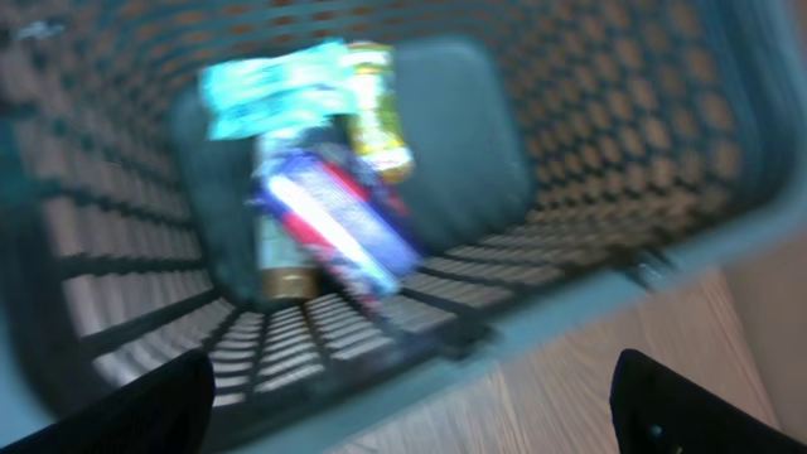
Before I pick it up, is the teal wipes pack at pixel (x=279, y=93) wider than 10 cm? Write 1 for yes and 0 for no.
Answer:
0
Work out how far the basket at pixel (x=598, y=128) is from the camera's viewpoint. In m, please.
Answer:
Somewhere near 0.379 m.
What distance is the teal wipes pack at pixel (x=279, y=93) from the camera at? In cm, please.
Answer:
The depth is 38.0 cm.
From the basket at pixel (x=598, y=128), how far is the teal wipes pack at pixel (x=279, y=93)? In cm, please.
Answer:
29.8 cm
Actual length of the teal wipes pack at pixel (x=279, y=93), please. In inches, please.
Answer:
I make the teal wipes pack at pixel (x=279, y=93) about 5.2 in.
